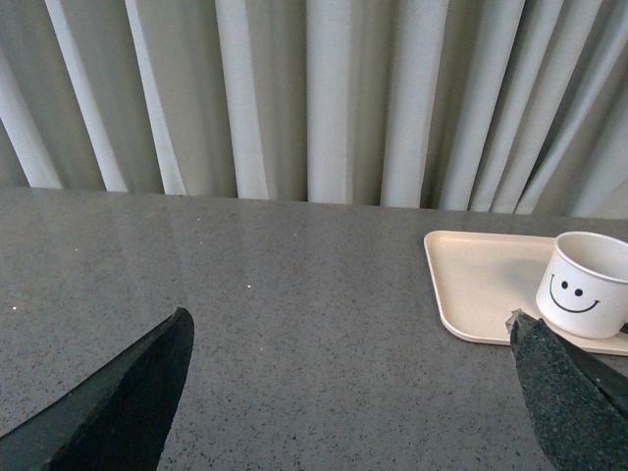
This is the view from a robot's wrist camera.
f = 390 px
i need the depth for the point at [99, 104]
Somewhere near 24.7 in.
Which is at a greater distance from the camera, the point at [236, 117] or the point at [316, 450]?
That's the point at [236, 117].
Which has the larger distance to the camera, the point at [570, 331] or the point at [65, 24]?
The point at [65, 24], by depth.
Say the depth of the point at [170, 374].
3.4 in or so.
